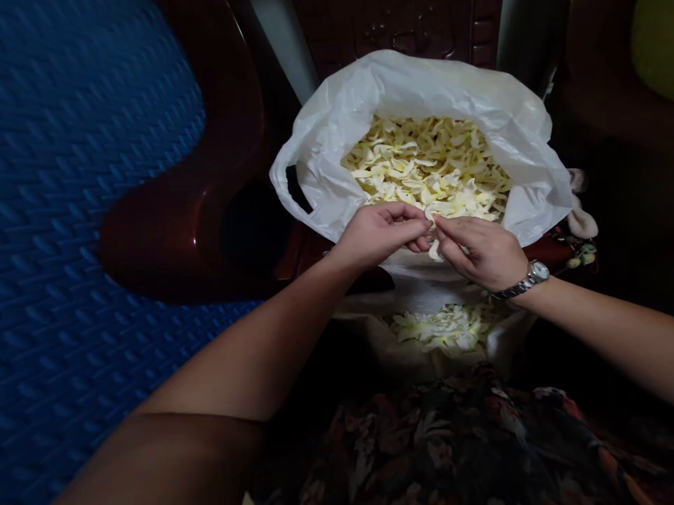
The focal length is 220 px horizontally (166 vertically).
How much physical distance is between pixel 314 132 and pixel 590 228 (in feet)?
1.729

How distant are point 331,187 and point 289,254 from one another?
0.215 metres

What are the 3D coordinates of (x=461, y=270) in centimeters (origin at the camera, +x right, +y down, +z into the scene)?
(12.7, 2.6, 20.8)

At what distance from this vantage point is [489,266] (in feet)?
0.588

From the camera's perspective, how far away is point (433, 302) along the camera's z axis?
16.85 inches

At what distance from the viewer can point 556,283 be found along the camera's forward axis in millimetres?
172

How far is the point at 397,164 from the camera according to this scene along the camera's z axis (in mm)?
459

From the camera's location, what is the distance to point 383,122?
0.408m

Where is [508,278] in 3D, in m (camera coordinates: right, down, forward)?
(0.162, 0.034, 0.178)

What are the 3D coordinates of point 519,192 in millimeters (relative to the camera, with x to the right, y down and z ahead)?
(318, -146, 321)

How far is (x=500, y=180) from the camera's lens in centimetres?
40.5

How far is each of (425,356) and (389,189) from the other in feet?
1.541

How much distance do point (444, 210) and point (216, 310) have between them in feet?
1.638

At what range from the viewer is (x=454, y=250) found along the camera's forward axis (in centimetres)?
21.0

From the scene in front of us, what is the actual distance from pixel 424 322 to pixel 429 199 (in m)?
0.373

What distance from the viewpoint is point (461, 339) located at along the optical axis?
0.412m

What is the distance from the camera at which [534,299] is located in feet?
0.576

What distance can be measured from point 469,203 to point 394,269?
0.747ft
